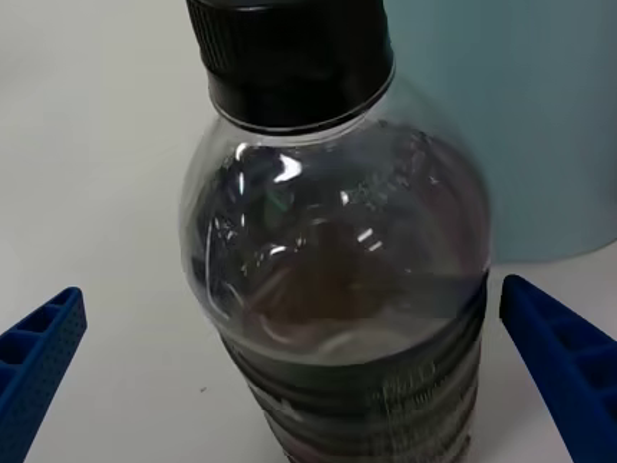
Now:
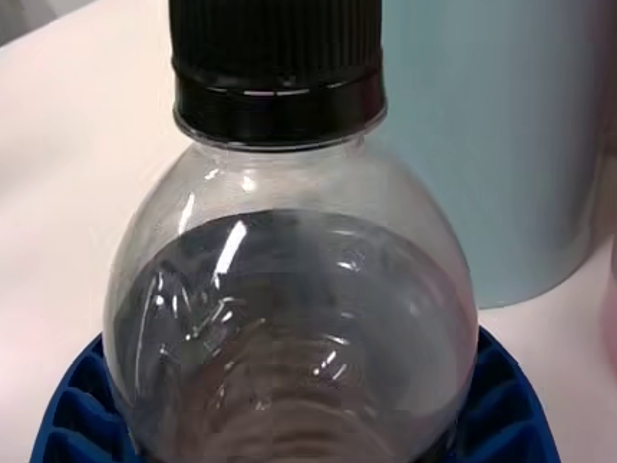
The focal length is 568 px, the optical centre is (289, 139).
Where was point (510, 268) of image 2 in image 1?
[566, 221]
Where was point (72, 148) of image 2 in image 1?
[48, 60]
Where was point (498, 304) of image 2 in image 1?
[543, 261]
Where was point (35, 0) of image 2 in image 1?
out of view
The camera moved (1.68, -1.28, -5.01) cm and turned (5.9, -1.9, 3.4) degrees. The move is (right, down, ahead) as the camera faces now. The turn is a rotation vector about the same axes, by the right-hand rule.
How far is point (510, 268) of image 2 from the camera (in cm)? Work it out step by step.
Same point in image 1: (566, 221)
Lens distortion: small
With the camera's turn undone = (566, 221) rotated by (-5.9, 1.9, -3.4) degrees = (602, 266)
Disparity in x = 602 - 510 = 92 px
Pixels from centre = 602 - 289 = 313 px
Depth = (focal length · move right - pixels from centre · move ahead) / disparity = (568 · 1.68 - 313 · (-5.01)) / 92 = (954.24 - (-1568.13)) / 92 = 2522.37 / 92 = 27.4 cm
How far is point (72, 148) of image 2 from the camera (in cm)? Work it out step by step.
Same point in image 1: (48, 60)
Lens distortion: small
With the camera's turn undone = (48, 60) rotated by (-5.9, 1.9, -3.4) degrees = (69, 133)
Disparity in y = 133 - 148 = -15 px
Pixels from centre = 133 - 139 = -6 px
Depth = (focal length · move down - pixels from centre · move ahead) / disparity = (568 · (-1.28) - (-6) · (-5.01)) / (-15) = (-727.04 - 30.06) / (-15) = -757.1 / (-15) = 50.5 cm
